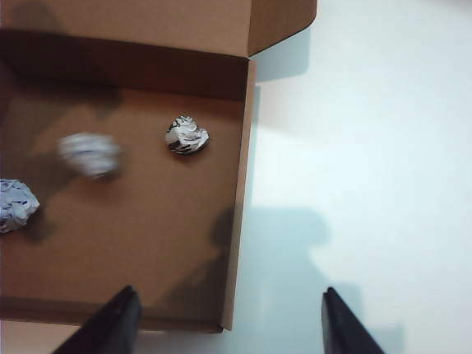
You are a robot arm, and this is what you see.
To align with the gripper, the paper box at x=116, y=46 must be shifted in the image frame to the right.
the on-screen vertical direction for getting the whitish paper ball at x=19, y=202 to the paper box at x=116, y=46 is up
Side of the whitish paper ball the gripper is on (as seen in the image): right
